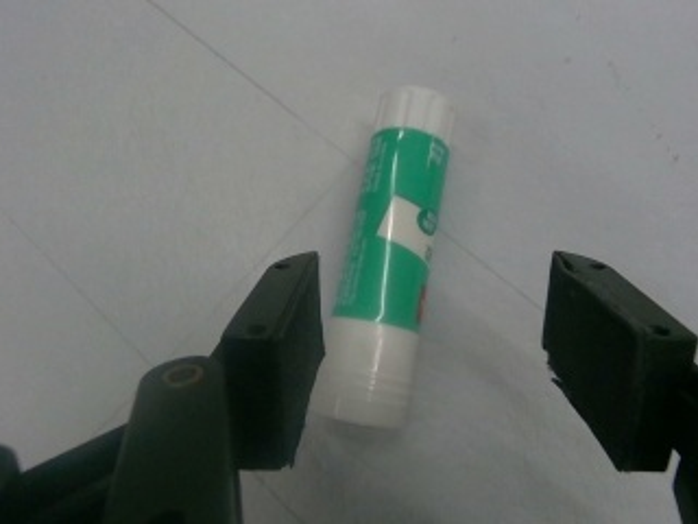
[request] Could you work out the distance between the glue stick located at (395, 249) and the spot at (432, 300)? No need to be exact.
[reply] 3cm
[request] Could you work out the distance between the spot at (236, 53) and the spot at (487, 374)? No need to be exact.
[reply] 14cm
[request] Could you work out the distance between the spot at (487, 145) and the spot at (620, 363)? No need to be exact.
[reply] 10cm
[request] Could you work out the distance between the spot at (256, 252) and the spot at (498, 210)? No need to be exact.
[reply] 8cm
